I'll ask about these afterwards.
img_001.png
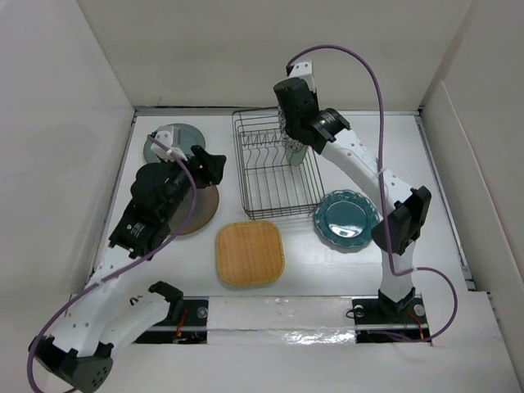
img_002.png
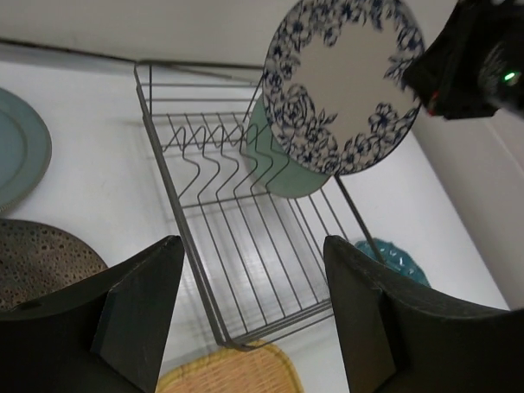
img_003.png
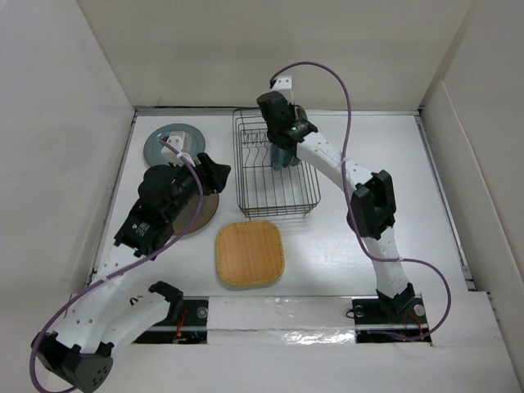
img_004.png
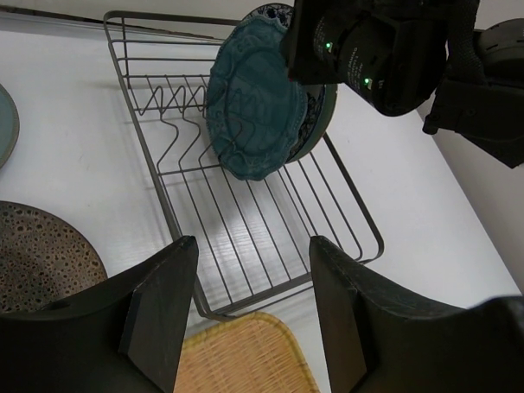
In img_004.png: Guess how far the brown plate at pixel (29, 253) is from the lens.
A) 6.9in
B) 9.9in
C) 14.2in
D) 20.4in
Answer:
C)
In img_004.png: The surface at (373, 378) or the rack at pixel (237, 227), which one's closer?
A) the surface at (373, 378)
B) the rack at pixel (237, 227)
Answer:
A)
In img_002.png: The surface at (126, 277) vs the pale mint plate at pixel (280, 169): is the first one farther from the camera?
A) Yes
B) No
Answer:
B)
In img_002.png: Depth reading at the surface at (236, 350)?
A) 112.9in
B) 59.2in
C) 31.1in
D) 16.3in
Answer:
D)
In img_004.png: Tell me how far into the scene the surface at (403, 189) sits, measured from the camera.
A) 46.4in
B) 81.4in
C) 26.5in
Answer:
C)
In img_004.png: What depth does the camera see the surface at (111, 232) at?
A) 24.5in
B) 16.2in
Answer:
B)
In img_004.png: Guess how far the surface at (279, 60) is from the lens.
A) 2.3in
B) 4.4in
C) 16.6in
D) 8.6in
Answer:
C)
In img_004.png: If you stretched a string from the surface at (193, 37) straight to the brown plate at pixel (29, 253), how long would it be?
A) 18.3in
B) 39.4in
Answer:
A)
